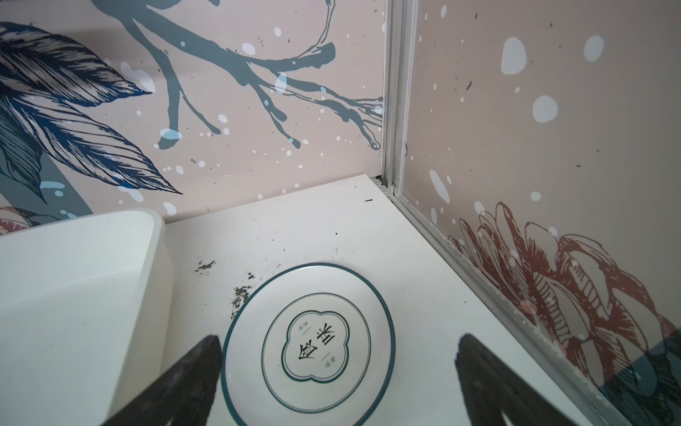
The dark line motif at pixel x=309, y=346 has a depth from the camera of ten inches.
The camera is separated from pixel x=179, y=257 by fifteen inches.
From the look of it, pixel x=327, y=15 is fifteen inches from the camera.
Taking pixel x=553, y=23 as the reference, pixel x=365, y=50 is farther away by nine inches.
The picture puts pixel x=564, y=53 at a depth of eight inches.
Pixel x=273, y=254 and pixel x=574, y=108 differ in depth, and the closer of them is pixel x=574, y=108.
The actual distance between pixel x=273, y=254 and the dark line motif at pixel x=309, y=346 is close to six inches.
